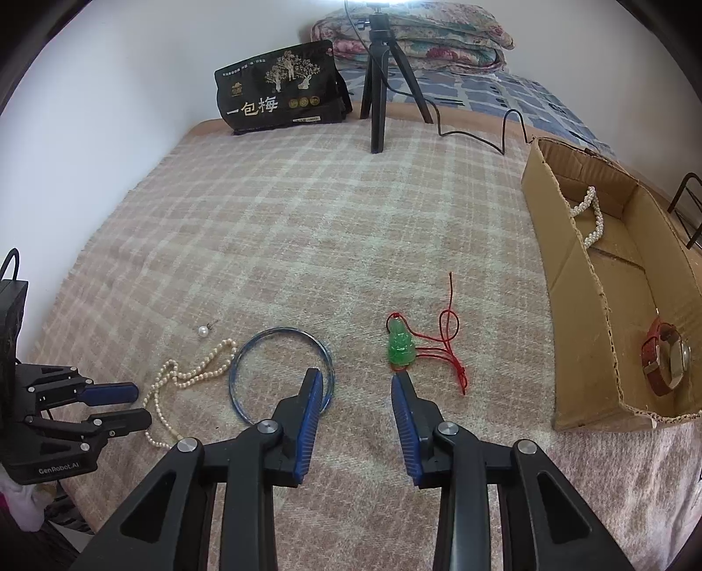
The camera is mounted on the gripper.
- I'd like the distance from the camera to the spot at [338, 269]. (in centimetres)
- 19.9 centimeters
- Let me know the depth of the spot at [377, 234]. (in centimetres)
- 21.4 centimeters
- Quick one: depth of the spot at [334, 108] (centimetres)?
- 34.6 centimeters
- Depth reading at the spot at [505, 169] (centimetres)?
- 25.6 centimeters
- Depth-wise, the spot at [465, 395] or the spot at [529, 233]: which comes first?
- the spot at [465, 395]
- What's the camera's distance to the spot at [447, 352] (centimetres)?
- 15.5 centimeters
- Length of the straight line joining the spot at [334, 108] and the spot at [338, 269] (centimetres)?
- 32.1 centimeters
